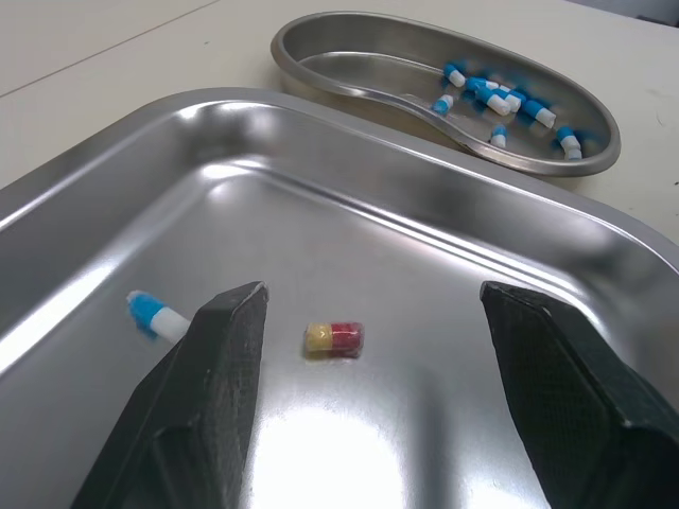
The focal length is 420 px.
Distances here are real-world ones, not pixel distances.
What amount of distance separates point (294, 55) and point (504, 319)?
19.7cm

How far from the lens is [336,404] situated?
0.115 m

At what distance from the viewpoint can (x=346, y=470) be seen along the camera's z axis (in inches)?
4.07

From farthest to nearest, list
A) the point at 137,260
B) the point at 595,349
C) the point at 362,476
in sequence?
the point at 137,260 > the point at 362,476 > the point at 595,349

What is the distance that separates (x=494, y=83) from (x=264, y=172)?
16.2 centimetres

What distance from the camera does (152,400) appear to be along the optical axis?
6.2 cm

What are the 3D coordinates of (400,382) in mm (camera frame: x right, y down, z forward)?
(17, 38, 122)

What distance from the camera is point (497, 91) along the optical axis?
9.60 inches

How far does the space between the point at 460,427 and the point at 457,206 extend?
8.0cm

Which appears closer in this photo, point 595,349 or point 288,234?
point 595,349

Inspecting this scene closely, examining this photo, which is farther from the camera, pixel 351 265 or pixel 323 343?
pixel 351 265

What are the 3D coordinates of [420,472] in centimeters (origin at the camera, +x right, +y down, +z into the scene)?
(2.0, 5.5, 10.5)

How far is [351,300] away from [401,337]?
0.067 ft

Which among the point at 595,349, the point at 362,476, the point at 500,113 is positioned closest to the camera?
the point at 595,349

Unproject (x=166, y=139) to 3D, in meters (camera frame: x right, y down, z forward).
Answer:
(-0.065, -0.043, 0.155)

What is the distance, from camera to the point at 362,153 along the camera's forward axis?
16.2 cm

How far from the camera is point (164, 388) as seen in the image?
0.063 meters

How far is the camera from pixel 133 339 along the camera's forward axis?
0.385 ft

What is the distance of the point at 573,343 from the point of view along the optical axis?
0.069 m

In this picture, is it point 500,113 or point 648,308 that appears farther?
point 500,113

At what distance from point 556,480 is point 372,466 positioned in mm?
47

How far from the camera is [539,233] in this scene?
0.153 metres

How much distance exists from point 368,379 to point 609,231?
98 millimetres
